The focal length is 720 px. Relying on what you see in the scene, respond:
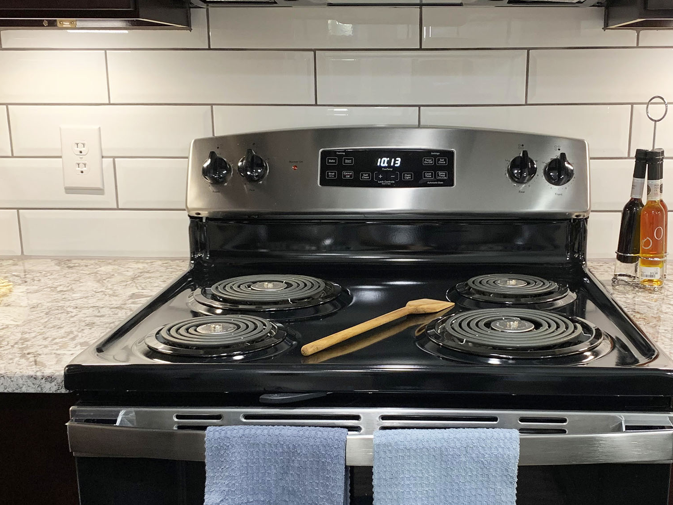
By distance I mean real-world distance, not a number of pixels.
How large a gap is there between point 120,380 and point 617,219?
1.03 metres

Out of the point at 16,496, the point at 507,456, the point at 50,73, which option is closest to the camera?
the point at 507,456

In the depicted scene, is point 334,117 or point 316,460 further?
point 334,117

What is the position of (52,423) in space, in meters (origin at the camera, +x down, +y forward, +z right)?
(0.23, 1.01, -0.38)

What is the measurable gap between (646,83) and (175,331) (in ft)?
3.39

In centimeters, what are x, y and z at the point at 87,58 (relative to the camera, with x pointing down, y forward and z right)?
(-40, 151, -50)

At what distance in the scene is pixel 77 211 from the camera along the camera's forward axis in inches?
62.6

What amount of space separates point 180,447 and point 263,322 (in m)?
0.21

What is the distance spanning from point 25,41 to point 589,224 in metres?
1.22

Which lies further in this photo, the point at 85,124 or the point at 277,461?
the point at 85,124

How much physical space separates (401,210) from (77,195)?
2.35 ft

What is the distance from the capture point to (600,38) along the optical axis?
4.59 ft

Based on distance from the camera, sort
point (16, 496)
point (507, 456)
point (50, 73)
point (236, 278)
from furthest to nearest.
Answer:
point (50, 73) → point (236, 278) → point (16, 496) → point (507, 456)

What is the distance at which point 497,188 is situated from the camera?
1315 millimetres

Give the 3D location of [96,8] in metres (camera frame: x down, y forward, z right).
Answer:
(-0.38, 1.16, -0.38)

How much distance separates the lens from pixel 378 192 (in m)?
1.34

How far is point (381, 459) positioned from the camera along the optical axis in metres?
0.85

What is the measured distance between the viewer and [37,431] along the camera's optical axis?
3.31ft

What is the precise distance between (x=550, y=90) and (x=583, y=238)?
320 mm

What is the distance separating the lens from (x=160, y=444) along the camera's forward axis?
0.92 m

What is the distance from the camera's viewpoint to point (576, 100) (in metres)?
1.43

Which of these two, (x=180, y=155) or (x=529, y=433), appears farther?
(x=180, y=155)

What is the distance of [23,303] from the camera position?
1.25 metres
